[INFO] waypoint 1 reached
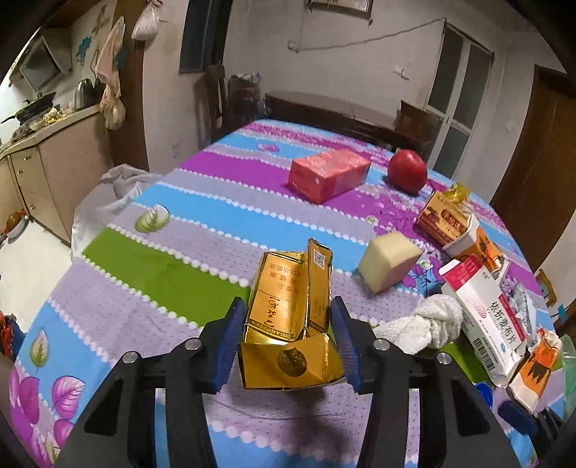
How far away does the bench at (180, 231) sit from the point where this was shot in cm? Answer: 20.6
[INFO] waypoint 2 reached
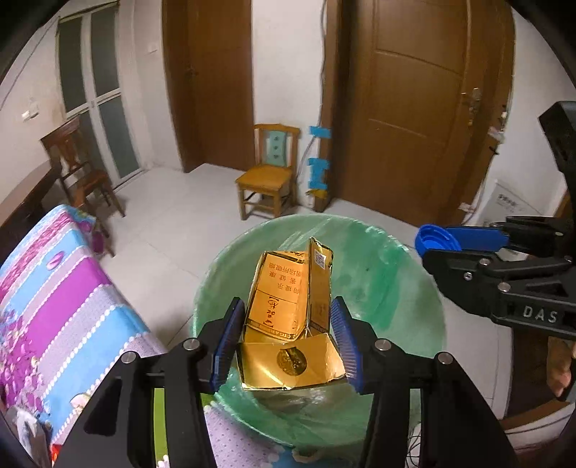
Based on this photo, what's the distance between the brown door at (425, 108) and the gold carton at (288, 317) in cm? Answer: 130.5
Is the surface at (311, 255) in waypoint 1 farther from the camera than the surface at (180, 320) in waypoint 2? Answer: No.
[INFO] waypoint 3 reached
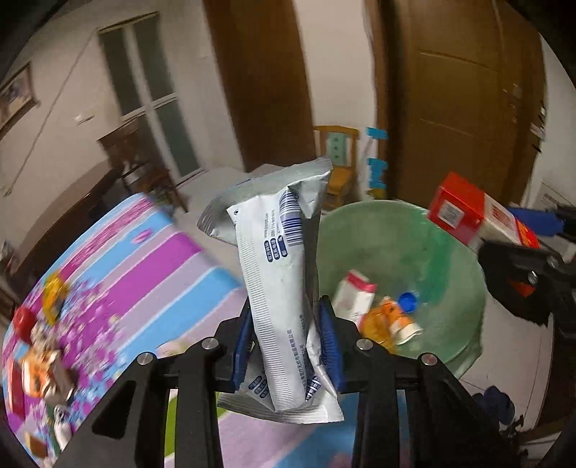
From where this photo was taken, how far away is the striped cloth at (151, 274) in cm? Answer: 26.8
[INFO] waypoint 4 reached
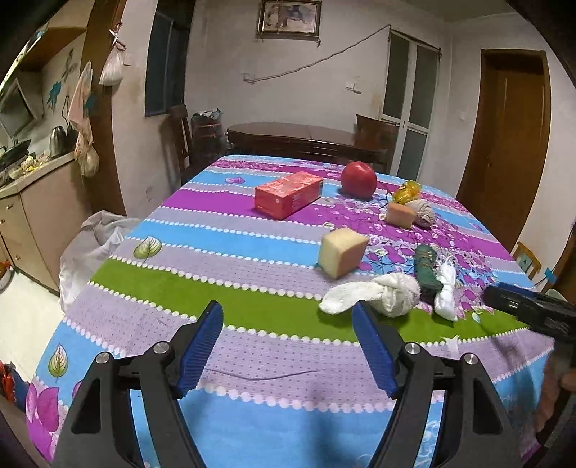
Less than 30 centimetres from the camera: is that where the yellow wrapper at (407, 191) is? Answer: No.
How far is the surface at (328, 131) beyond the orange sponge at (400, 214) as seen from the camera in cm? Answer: 133.0
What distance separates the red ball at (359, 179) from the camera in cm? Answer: 41.6
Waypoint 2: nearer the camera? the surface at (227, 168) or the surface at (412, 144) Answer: surface at (412, 144)
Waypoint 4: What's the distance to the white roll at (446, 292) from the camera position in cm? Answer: 19.6
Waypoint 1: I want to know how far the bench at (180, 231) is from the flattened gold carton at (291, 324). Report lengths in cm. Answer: 15.5
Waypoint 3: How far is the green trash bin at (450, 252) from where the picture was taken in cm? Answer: 24.5
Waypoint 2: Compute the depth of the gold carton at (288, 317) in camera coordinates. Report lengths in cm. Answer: 11.4
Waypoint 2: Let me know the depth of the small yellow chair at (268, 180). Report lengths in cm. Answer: 114.8
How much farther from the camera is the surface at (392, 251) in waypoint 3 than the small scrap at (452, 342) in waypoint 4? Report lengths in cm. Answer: 17.1
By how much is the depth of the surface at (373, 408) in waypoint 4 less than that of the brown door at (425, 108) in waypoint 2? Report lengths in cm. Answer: 72.6
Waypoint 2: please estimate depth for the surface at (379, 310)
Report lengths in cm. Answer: 26.3
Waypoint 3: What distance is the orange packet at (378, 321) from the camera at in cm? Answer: 30.7
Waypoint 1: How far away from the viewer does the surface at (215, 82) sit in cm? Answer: 128.5
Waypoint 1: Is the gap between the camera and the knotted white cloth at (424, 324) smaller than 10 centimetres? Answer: No.
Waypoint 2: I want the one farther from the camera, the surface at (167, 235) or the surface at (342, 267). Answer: surface at (167, 235)
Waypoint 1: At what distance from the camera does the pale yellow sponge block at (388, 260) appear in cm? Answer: 16.7
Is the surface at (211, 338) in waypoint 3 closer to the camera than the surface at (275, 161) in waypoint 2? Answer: Yes.
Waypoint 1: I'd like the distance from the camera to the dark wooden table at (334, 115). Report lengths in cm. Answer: 94.7
